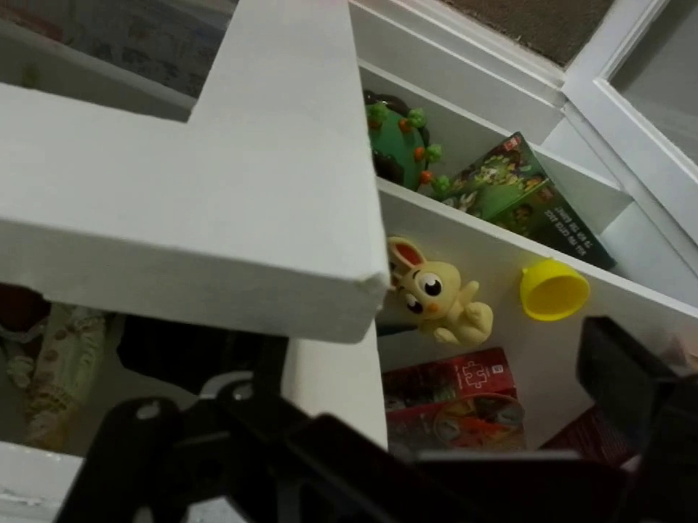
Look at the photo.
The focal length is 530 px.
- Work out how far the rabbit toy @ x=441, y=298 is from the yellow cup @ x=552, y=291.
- 11.1 centimetres
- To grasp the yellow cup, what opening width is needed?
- 6.5 centimetres
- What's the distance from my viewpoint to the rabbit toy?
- 46.6 centimetres
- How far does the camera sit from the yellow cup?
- 49.3 centimetres
